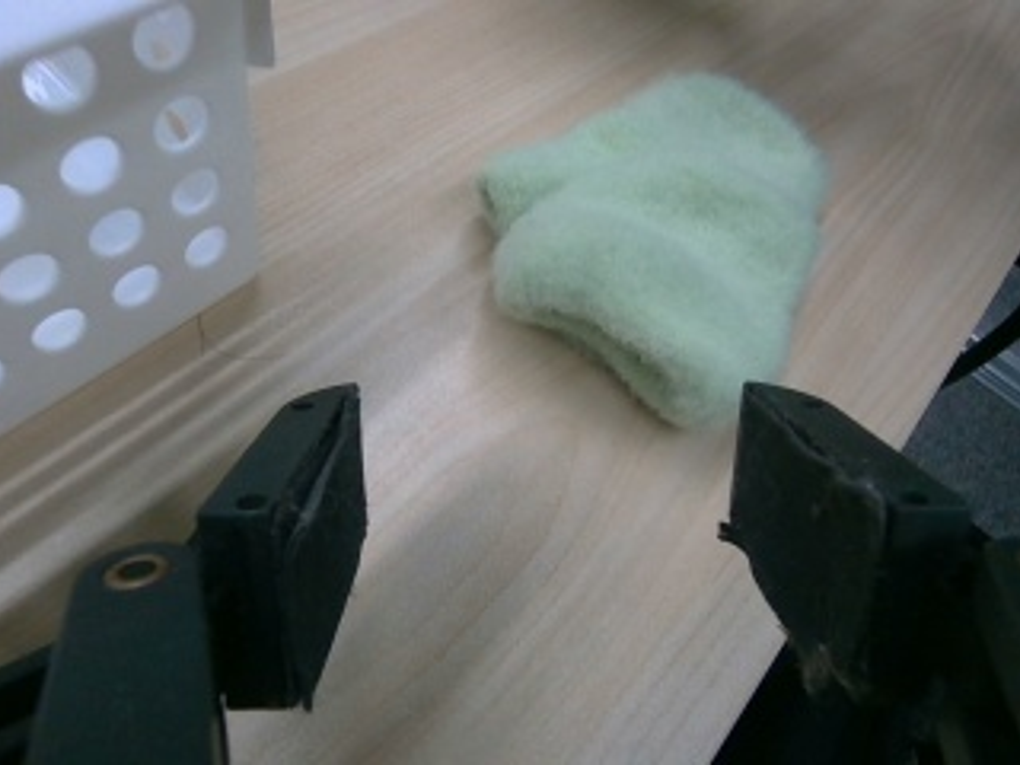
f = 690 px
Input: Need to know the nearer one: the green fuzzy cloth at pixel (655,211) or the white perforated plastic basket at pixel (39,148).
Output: I'd say the white perforated plastic basket.
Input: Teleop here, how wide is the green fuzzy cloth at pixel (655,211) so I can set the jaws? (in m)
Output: Around 0.076 m across.
